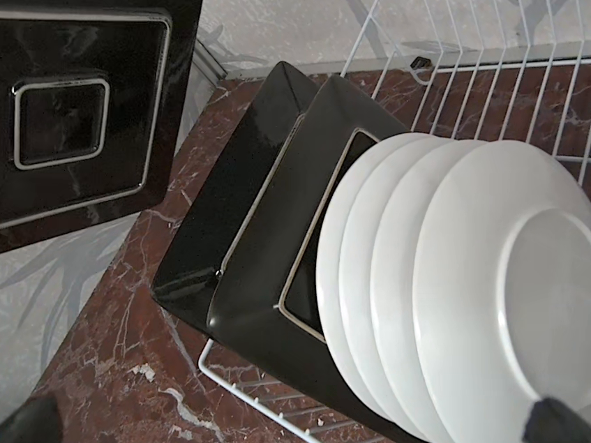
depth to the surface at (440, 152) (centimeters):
32.2
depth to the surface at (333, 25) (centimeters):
68.6
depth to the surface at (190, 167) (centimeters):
80.7
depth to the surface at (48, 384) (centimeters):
73.5
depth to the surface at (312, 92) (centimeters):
39.8
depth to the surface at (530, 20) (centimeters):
52.5
